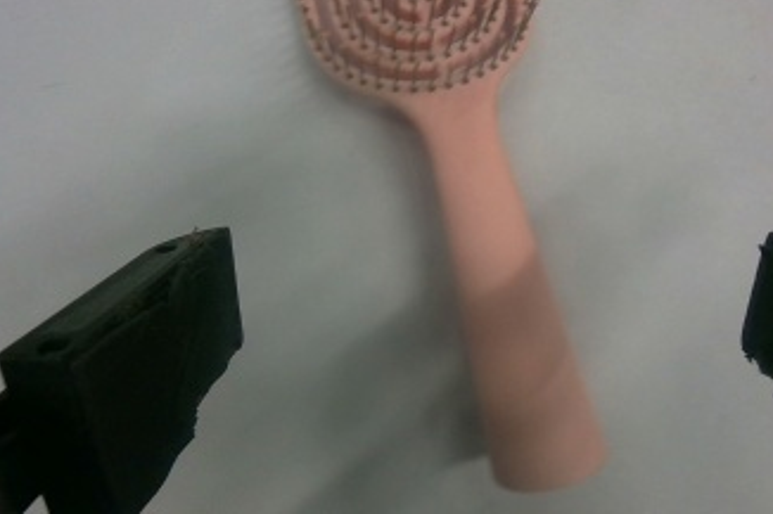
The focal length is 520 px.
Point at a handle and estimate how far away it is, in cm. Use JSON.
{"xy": [539, 415], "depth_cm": 13.3}
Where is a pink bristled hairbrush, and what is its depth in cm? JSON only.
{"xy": [416, 10], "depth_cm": 14.8}
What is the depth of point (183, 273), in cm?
7.5
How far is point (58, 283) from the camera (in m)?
0.150
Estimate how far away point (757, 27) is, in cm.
17.3
